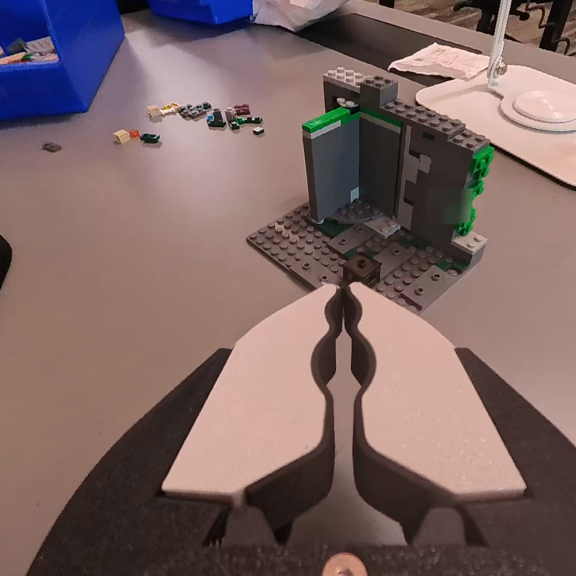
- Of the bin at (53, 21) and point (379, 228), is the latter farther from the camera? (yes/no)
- no
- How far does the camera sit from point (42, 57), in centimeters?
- Looks like 55 cm.
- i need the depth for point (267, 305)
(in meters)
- About 0.23 m.
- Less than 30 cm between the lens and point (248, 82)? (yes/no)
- no
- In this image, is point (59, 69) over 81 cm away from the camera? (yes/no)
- no
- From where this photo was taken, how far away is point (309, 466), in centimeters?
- Estimated at 7 cm.
